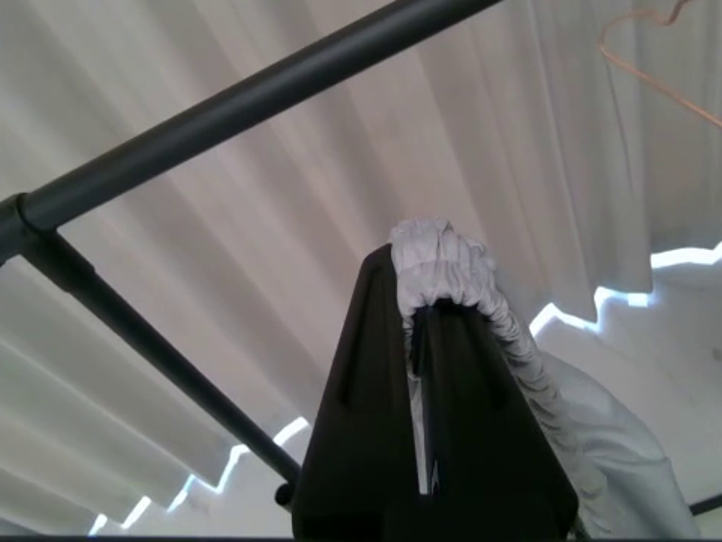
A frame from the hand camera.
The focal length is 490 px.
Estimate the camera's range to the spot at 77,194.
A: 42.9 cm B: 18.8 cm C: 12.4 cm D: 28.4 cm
D
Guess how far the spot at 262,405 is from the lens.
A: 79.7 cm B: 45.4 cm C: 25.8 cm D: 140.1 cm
D
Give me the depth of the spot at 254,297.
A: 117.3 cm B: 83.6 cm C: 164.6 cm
A
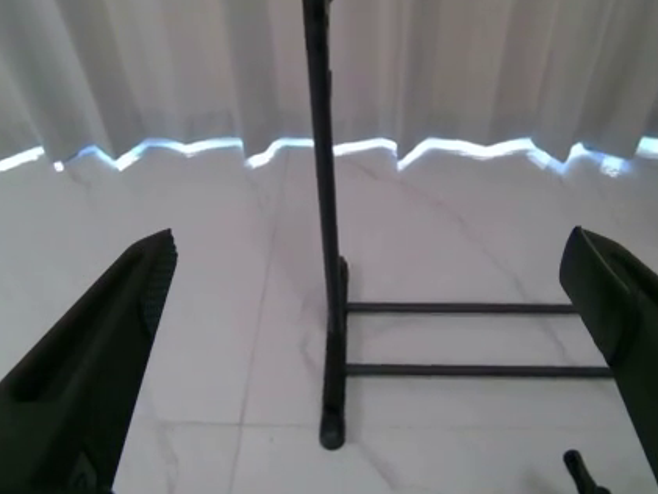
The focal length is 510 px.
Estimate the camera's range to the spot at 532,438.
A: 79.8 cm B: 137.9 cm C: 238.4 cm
A
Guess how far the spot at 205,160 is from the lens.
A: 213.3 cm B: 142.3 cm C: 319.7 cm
B
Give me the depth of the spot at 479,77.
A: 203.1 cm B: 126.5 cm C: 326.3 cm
B
